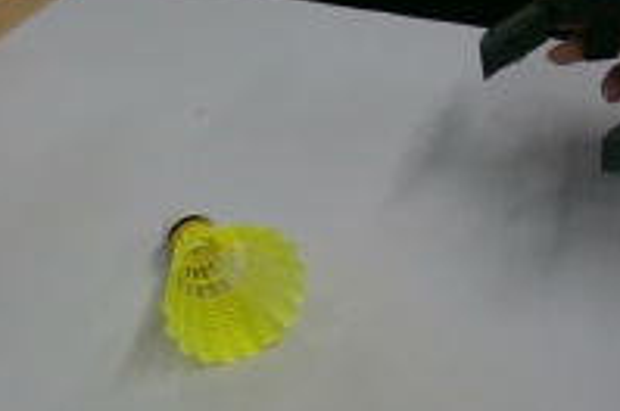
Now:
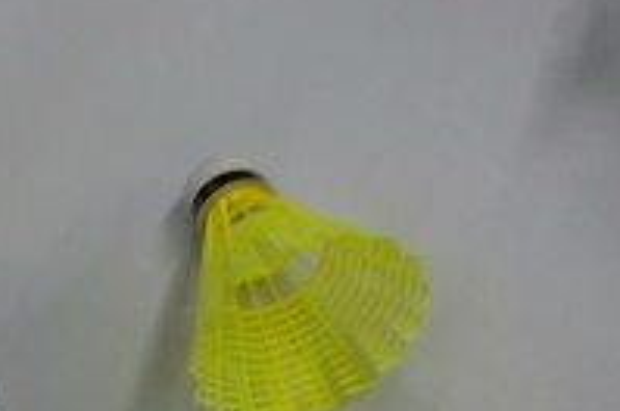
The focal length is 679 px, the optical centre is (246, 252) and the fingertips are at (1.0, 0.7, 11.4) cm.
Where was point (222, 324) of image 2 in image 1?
[184, 305]
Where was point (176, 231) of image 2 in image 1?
[157, 261]
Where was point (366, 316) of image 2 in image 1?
[272, 293]
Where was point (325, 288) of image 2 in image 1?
[250, 281]
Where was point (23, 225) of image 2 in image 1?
[49, 264]
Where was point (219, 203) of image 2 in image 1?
[182, 236]
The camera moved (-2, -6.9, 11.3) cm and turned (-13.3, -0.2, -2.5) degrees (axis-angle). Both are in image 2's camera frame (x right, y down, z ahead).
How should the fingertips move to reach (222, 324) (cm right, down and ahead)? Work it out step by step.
Match in image 1: (184, 305)
Lens distortion: small
Corrected for the turn = (184, 305) rotated by (13.3, 0.2, 2.5) degrees = (187, 144)
Disparity in y = 144 − 324 = -180 px
Pixels from centre = 144 − 252 = -108 px
Depth = (focal length × move down − pixels from centre × move ahead) / disparity = (679 × (-6.9) − (-108) × 11.3) / (-180) = (-4685.1 − (-1220.4)) / (-180) = -3464.7 / (-180) = 19.2 cm
Right of the camera = (x − centre x) × depth / focal length = (222 − 246) × 19.2 / 679 = -0.7 cm
Down from the camera = (y − centre y) × depth / focal length = (324 − 252) × 19.2 / 679 = 2.0 cm
Offset = (right, down, depth) − fingertips = (-0.7, 2.0, 19.2) − (1.0, 0.7, 11.4) = (-1.7, 1.3, 7.8) cm
Between the fingers? no
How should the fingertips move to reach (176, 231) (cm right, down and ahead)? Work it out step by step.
Match in image 1: (157, 261)
Lens distortion: small
Corrected for the turn = (157, 261) rotated by (13.3, 0.2, 2.5) degrees = (160, 97)
Disparity in y = 97 − 231 = -134 px
Pixels from centre = 97 − 252 = -155 px
Depth = (focal length × move down − pixels from centre × move ahead) / disparity = (679 × (-6.9) − (-155) × 11.3) / (-134) = (-4685.1 − (-1751.5)) / (-134) = -2933.6 / (-134) = 21.9 cm
Right of the camera = (x − centre x) × depth / focal length = (176 − 246) × 21.9 / 679 = -2.3 cm
Down from the camera = (y − centre y) × depth / focal length = (231 − 252) × 21.9 / 679 = -0.7 cm
Offset = (right, down, depth) − fingertips = (-2.3, -0.7, 21.9) − (1.0, 0.7, 11.4) = (-3.3, -1.4, 10.5) cm
Between the fingers? no
